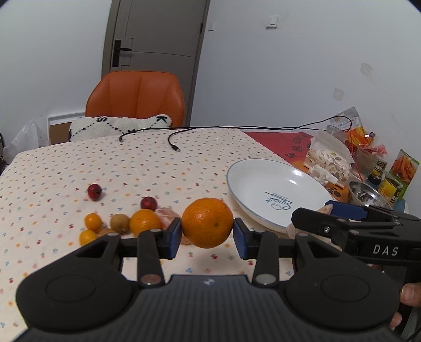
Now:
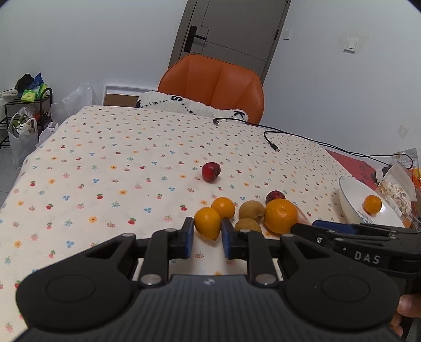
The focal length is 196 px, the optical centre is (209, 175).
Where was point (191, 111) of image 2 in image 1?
[116, 128]
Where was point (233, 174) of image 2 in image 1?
[120, 188]
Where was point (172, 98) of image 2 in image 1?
[98, 120]
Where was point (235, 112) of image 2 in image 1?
[158, 118]
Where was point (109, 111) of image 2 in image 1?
[33, 155]
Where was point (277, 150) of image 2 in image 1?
[178, 150]
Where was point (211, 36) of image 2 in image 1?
[136, 45]
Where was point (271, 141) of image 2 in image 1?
[176, 142]
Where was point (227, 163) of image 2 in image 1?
[117, 179]
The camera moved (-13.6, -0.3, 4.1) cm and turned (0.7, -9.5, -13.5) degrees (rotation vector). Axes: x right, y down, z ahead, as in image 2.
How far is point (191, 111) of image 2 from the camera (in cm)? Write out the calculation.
In image 1: (116, 128)
Lens distortion: too large to triangulate
Estimated depth ≈ 77.0 cm
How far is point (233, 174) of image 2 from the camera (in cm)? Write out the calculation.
In image 1: (120, 188)
Lens distortion: too large to triangulate
Estimated depth ≈ 28.8 cm
